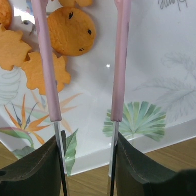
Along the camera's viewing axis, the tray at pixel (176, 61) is 7.3 in out.
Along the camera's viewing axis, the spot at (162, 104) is 8.2 in out.
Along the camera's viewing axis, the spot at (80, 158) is 9.9 in out.
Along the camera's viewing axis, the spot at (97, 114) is 8.6 in out.
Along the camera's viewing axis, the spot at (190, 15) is 6.5 in out.
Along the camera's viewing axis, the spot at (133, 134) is 9.2 in out.
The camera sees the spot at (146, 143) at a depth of 9.1 in.
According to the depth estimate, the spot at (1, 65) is 7.0 in from the camera.
